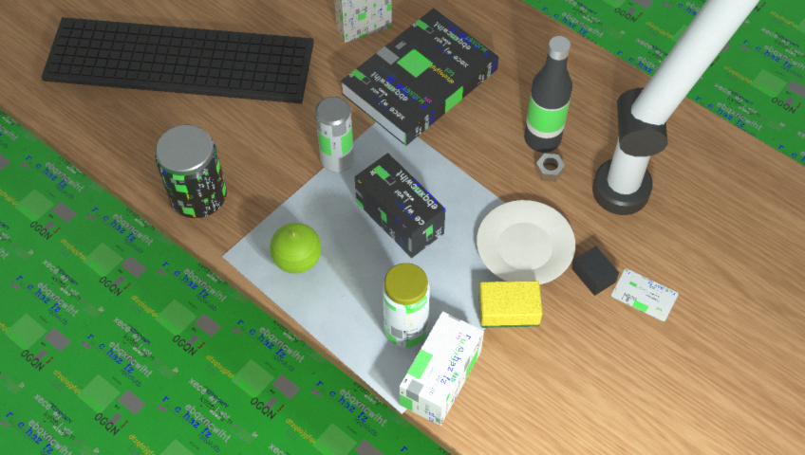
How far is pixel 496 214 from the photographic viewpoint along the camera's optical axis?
1.715 m

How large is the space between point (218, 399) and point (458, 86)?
95.7 cm

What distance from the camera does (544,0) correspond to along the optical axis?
116.12 inches

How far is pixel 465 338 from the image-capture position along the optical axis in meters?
1.547

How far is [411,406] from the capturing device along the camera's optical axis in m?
1.553

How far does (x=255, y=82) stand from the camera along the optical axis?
1.842 meters

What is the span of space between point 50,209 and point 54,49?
827 mm

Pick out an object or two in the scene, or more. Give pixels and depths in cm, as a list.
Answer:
- can (334, 134): 167.8 cm
- jar (405, 304): 150.0 cm

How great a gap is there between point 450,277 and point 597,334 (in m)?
0.231

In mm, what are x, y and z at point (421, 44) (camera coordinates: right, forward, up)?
(32, 1858, 303)

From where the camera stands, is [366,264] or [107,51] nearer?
[366,264]

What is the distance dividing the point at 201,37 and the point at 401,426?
935mm

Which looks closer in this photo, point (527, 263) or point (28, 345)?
point (527, 263)

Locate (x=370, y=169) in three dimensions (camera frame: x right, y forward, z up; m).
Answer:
(-0.048, 1.684, 0.087)

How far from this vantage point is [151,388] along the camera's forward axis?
240.5 cm

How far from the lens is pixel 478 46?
185.4 cm

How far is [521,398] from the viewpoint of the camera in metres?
1.581

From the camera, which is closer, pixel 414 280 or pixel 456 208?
pixel 414 280
